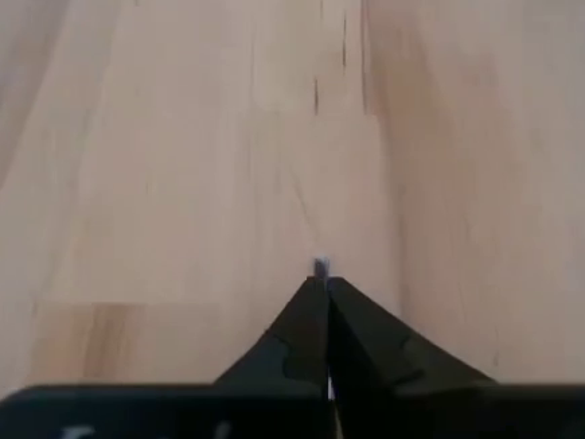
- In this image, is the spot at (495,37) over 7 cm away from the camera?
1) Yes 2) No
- 1)
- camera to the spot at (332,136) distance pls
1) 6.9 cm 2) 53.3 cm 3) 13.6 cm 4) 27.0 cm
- 3)
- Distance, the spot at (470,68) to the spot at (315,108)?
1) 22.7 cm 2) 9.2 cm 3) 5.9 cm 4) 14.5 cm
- 3)
